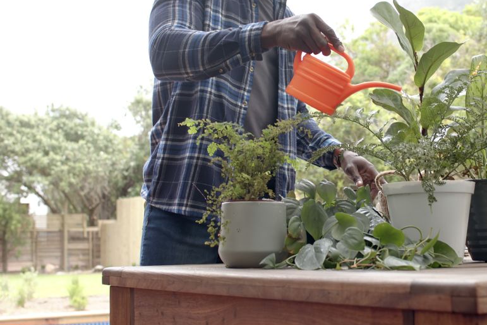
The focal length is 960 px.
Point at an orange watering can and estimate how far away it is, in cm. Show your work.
Pixel: (326, 82)
Edges: (292, 79), (401, 89)
Size in pixels = sqrt((401 - 292)^2 + (89 - 79)^2) = 109 px
Physical size: about 28.5 cm
Depth = focal length * physical size / size in pixels = 960 * 28.5 / 109 = 251.0 cm
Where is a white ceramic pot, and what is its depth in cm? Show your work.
Pixel: (434, 215)
Edges: (382, 191), (468, 220)
Size in pixels = sqrt((468 - 382)^2 + (220 - 191)^2) = 91 px
Physical size: about 20.5 cm
Depth = focal length * physical size / size in pixels = 960 * 20.5 / 91 = 216.3 cm
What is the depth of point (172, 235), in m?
2.878
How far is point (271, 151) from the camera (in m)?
2.176
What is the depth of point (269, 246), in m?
2.131
